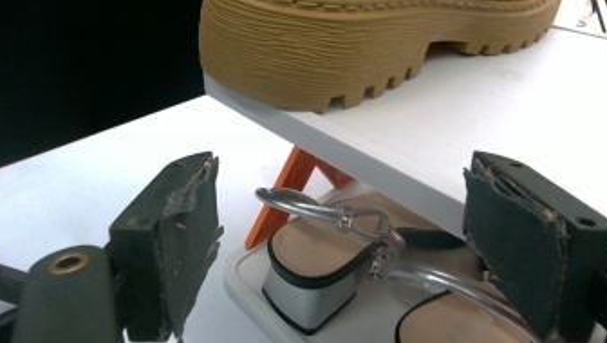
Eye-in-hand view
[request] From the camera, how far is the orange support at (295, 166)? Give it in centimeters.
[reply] Depth: 30.2 cm.
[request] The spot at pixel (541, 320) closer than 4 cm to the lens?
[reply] no
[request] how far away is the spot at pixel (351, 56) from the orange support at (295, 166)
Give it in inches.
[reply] approx 6.2 in
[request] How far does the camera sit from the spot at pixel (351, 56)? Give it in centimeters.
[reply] About 15.2 cm.
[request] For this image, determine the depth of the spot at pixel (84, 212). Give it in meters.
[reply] About 0.352 m.
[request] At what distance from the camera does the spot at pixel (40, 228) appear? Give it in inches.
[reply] It's roughly 13.2 in from the lens.
